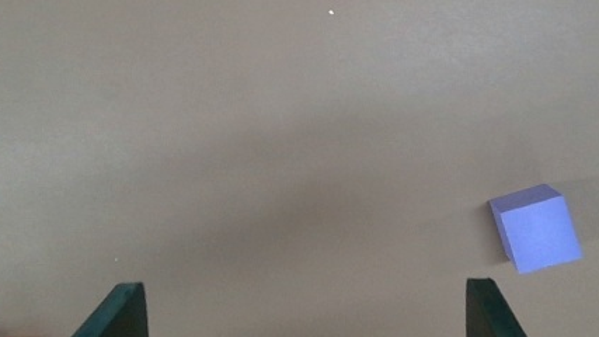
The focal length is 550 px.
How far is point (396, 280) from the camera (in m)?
0.567
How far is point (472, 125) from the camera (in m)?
0.559
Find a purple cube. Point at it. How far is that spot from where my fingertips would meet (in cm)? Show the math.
Where the fingertips would meet: pixel (307, 290), depth ≈ 16.4 cm
Purple cube: pixel (536, 229), depth ≈ 49.7 cm
Forward = object depth − fingertip depth = 49.7 − 16.4 = 33.3 cm
Right of the fingertips ≈ 18.9 cm
Down from the fingertips ≈ 6.6 cm
Straight-line distance = √(forward² + right² + down²) = √(33.3² + 18.9² + 6.6²) = 38.9 cm
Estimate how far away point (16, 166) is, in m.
0.600
